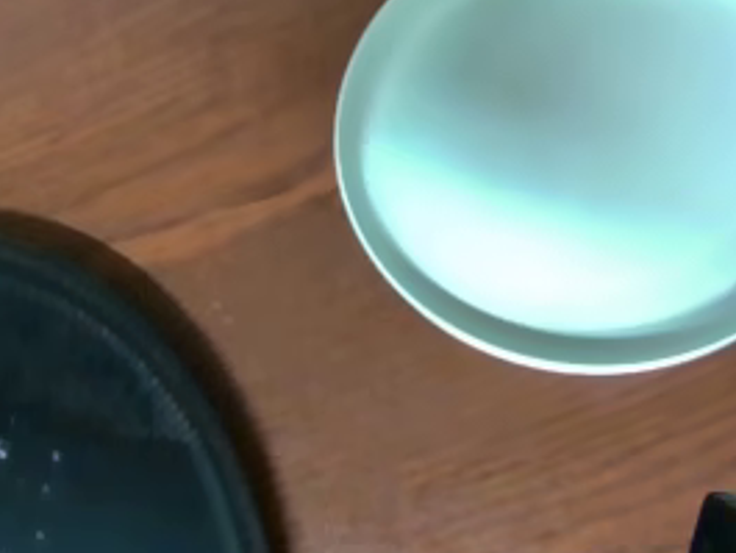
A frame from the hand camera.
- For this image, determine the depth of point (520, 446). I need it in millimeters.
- About 353 mm from the camera.
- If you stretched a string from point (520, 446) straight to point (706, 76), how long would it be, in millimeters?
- roughly 160 mm
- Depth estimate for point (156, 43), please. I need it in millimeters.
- The camera is 425 mm from point (156, 43).
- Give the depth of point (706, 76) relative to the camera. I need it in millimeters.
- Estimated at 370 mm.
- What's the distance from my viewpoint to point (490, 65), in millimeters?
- It's roughly 382 mm from the lens.
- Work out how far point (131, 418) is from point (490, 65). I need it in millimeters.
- Looks like 210 mm.
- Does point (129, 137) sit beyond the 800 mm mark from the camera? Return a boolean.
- false
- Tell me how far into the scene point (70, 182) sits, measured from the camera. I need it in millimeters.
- That's 414 mm.
